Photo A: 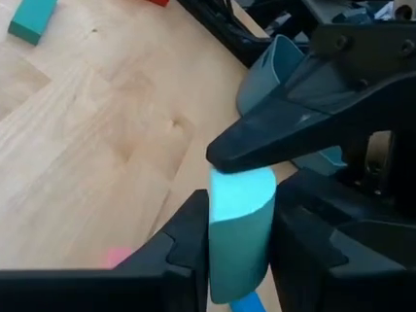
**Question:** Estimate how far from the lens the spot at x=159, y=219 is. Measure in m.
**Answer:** 0.274 metres.

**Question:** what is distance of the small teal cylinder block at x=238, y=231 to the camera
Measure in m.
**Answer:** 0.077 metres.

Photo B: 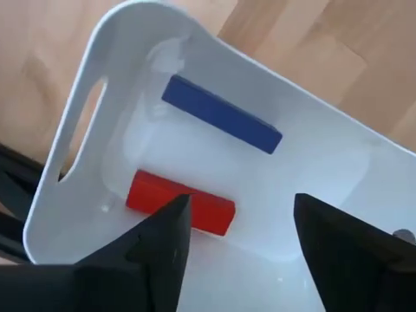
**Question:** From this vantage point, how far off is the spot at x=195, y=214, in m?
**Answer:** 0.202 metres.

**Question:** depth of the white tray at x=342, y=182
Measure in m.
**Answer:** 0.212 metres.

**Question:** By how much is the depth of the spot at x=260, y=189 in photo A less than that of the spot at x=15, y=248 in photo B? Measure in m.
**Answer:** 0.125 metres.

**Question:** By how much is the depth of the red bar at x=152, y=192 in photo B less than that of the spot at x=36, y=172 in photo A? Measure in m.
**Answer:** 0.030 metres.

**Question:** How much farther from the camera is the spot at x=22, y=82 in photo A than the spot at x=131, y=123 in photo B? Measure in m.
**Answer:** 0.055 metres.

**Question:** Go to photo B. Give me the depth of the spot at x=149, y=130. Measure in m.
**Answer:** 0.197 metres.

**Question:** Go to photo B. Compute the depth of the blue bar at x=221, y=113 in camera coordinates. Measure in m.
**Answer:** 0.184 metres.

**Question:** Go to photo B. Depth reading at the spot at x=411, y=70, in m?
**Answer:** 0.186 metres.

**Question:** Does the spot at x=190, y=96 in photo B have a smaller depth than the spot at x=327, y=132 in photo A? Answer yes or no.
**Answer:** No.

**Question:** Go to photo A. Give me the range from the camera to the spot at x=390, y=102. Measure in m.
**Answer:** 0.098 metres.

